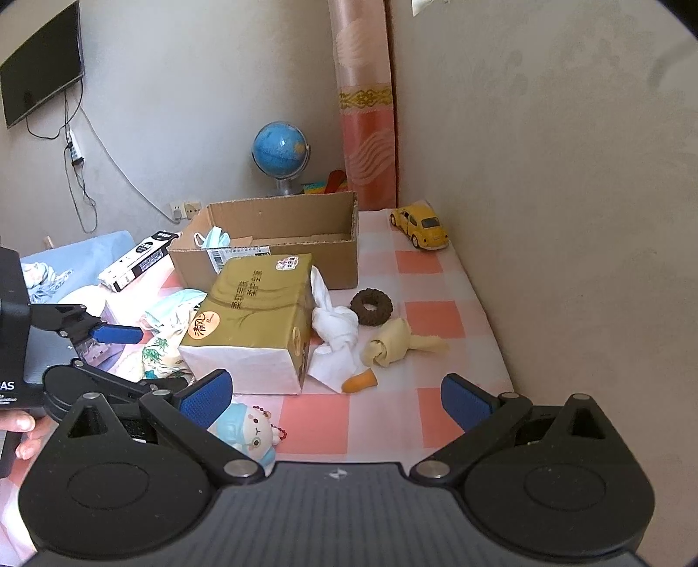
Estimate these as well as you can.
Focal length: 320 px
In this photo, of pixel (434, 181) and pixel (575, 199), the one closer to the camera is pixel (575, 199).
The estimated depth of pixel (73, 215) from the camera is 1297 millimetres.
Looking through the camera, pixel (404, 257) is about 414 millimetres away.
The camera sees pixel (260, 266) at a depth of 310 millimetres.
